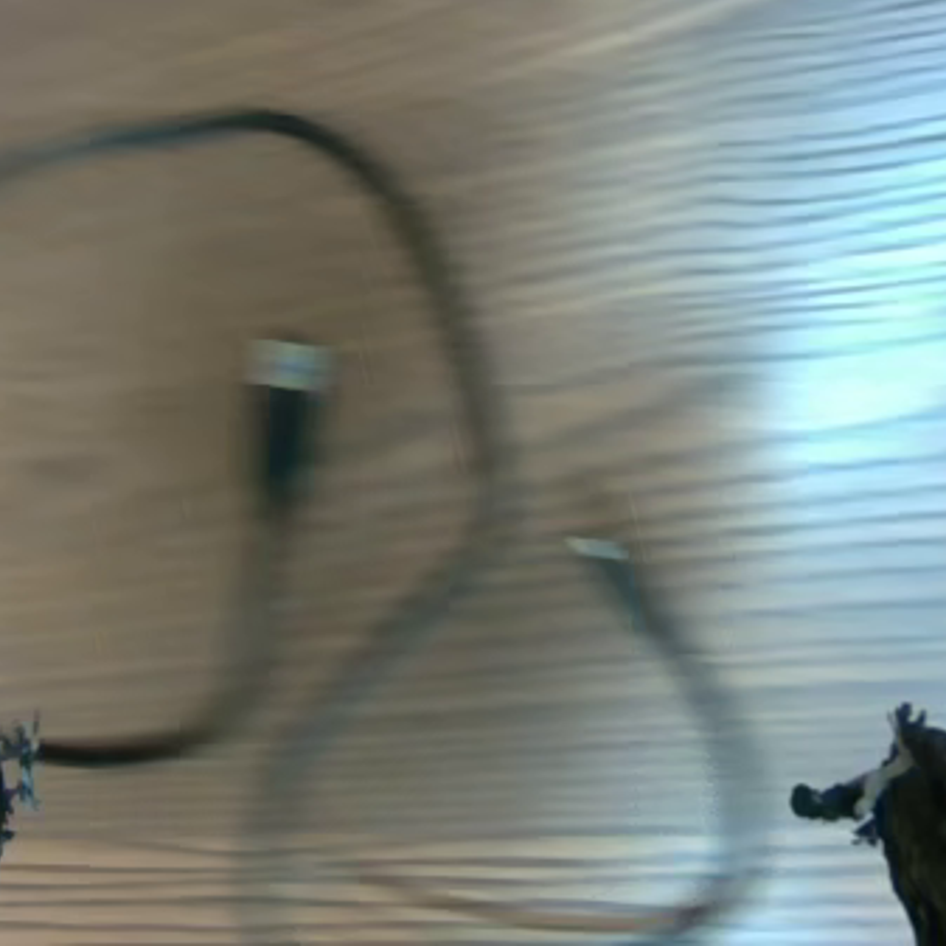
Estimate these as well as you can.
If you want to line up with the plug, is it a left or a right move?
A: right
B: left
B: left
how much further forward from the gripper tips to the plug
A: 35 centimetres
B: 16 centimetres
B: 16 centimetres
